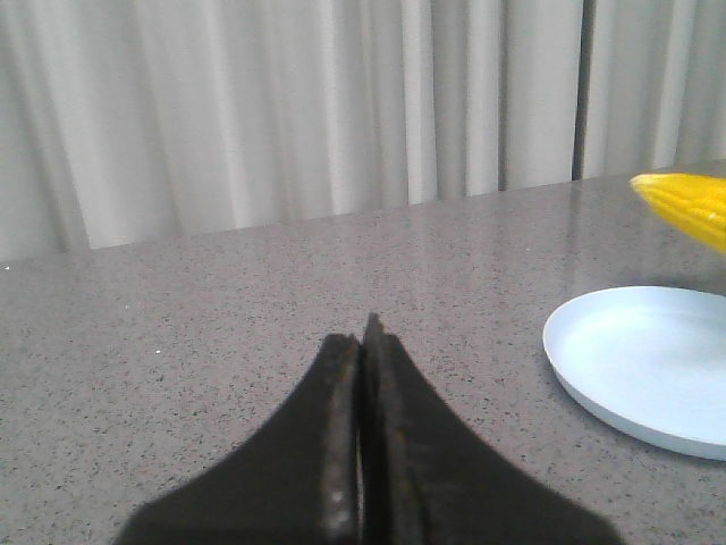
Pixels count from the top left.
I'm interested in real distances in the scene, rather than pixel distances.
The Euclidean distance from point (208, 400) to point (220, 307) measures 14.5 cm.
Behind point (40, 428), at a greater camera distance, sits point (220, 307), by 14.6 cm.
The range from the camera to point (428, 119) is 74.1 cm.
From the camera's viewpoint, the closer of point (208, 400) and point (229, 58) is point (208, 400).
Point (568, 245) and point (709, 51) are 43.5 cm apart.
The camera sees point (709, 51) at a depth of 79.9 cm.
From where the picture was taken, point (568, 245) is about 60.2 cm away.
